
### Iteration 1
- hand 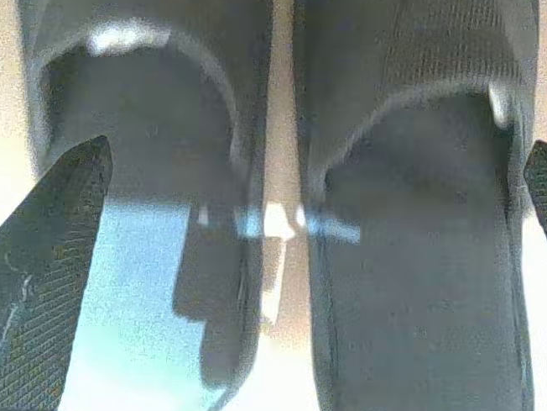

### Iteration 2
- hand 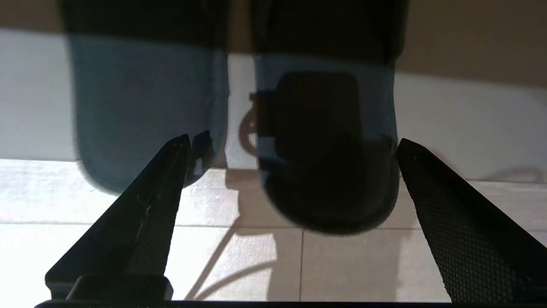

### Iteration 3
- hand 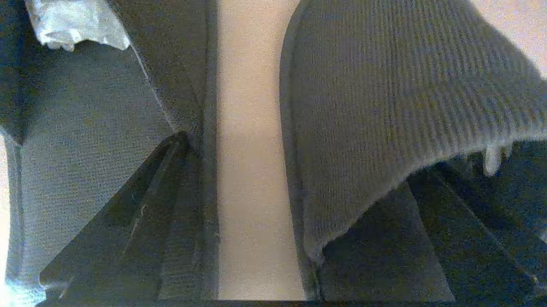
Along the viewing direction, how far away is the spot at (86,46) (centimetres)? 14.6
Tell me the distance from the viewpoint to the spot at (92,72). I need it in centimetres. 14.2
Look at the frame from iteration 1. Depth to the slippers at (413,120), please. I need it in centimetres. 21.5
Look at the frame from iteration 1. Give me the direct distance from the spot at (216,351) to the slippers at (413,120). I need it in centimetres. 11.7
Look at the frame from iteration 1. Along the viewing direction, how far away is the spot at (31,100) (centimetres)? 20.2
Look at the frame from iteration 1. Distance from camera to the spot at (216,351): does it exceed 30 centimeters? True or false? False
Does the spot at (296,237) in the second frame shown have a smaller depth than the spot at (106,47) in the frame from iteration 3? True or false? False
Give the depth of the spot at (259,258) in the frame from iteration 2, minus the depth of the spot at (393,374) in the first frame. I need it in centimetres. 3.3
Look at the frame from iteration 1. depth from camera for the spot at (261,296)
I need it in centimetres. 21.3
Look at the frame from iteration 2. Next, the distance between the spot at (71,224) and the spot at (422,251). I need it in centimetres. 30.4
